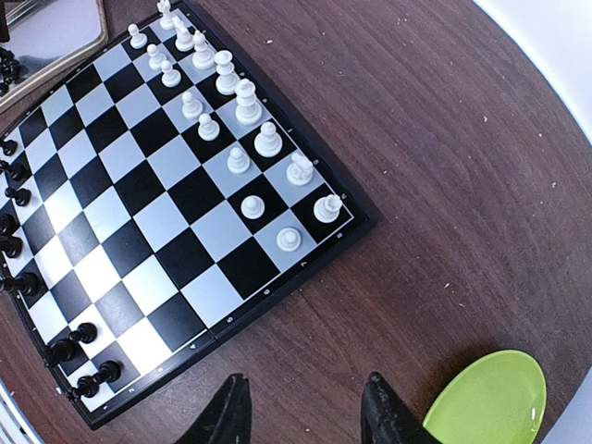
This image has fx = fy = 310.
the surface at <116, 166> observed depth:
20.8 centimetres
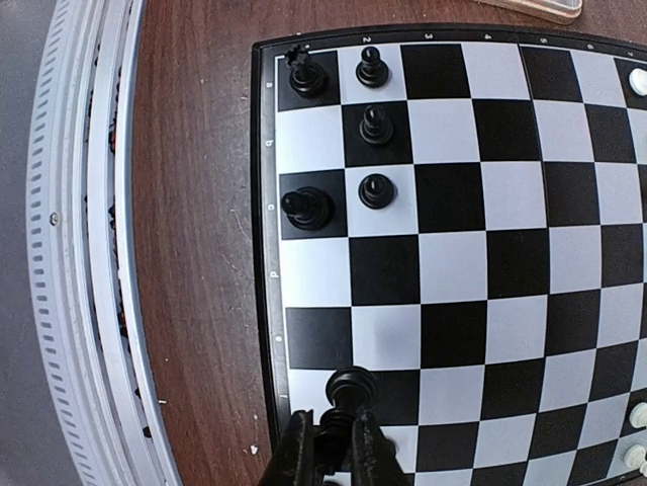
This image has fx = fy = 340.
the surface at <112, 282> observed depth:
19.8 centimetres
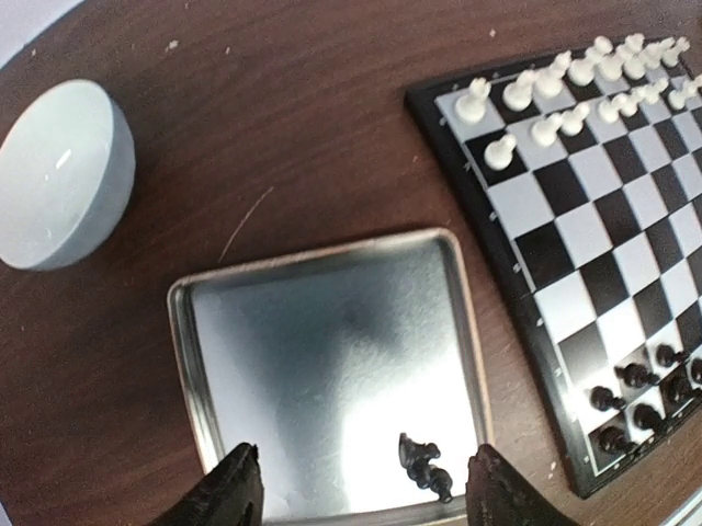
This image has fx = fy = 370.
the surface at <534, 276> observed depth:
19.1 centimetres
